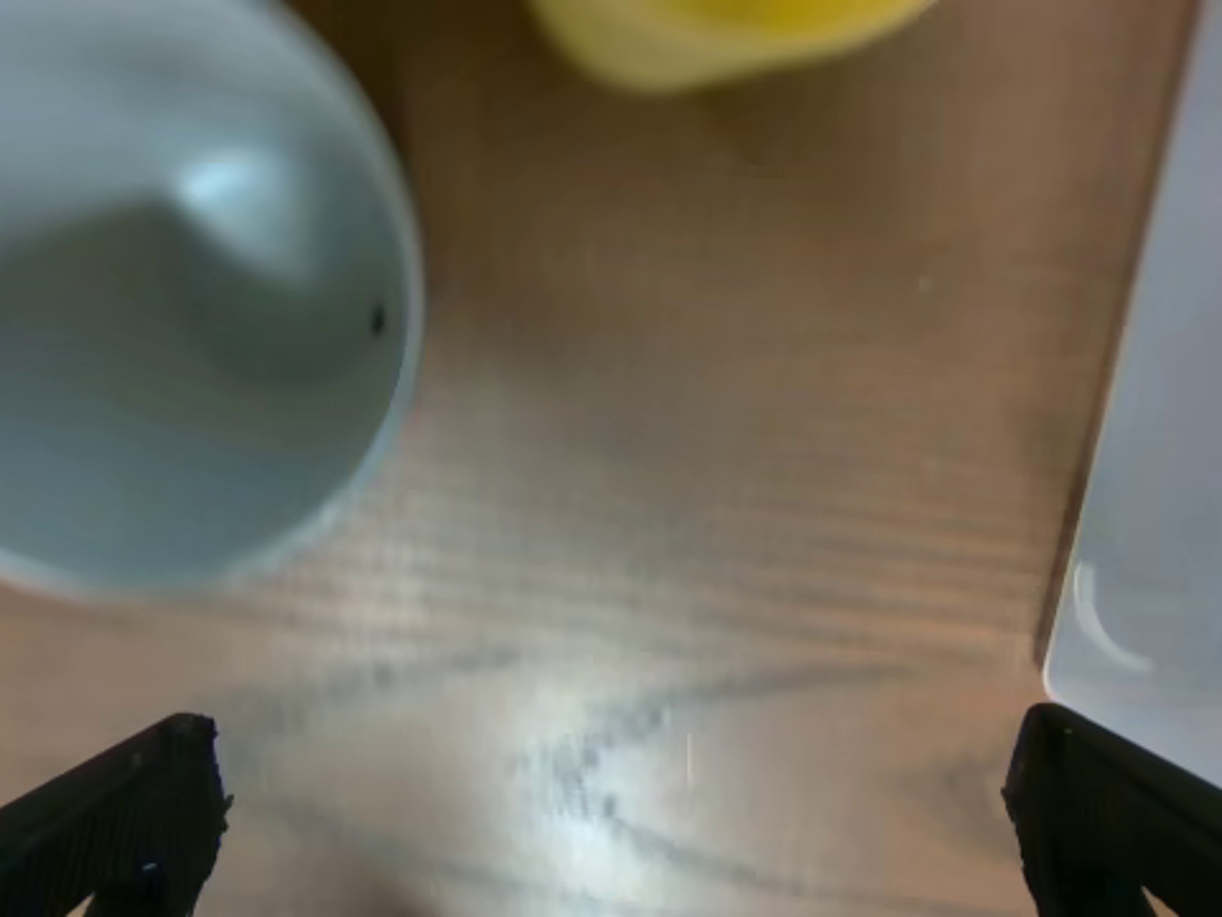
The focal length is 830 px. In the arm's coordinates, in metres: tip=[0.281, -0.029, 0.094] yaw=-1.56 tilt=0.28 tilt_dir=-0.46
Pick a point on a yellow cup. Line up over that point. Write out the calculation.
Yellow cup: pixel (658, 47)
Going straight down, the gripper lands at: (537, 511)
Gap right in the picture ≈ 0.026 m
Gap up in the picture ≈ 0.104 m
Picture right, in the arm's axes = (cos(yaw), sin(yaw)) = (cos(-1.56), sin(-1.56)) = (0.011, -1.000)
Picture up, in the arm's axes = (-sin(yaw), cos(yaw)) = (1.000, 0.011)
Move = gap right * picture right + gap up * picture up = 0.026 * (0.011, -1.000) + 0.104 * (1.000, 0.011) = (0.104, -0.025) m
Goal = tip + move = (0.281, -0.029) + (0.104, -0.025) = (0.385, -0.054) m
Length of the move = sqrt(0.104^2 + (-0.025)^2) = 0.107 m
Lined up before the move (within 0.02 m)? 0.107 >= 0.02, so no
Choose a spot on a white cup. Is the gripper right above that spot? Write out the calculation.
White cup: pixel (103, 278)
Going straight down, the gripper lands at: (537, 511)
Gap right in the picture ≈ -0.084 m
Gap up in the picture ≈ 0.054 m
Picture right, in the arm's axes = (cos(yaw), sin(yaw)) = (cos(-1.56), sin(-1.56)) = (0.011, -1.000)
Picture up, in the arm's axes = (-sin(yaw), cos(yaw)) = (1.000, 0.011)
Move = gap right * picture right + gap up * picture up = -0.084 * (0.011, -1.000) + 0.054 * (1.000, 0.011) = (0.053, 0.085) m
Goal = tip + move = (0.281, -0.029) + (0.053, 0.085) = (0.334, 0.056) m
Length of the move = sqrt(0.053^2 + 0.085^2) = 0.100 m
Lined up (within 0.02 m)? 0.100 >= 0.02, so no
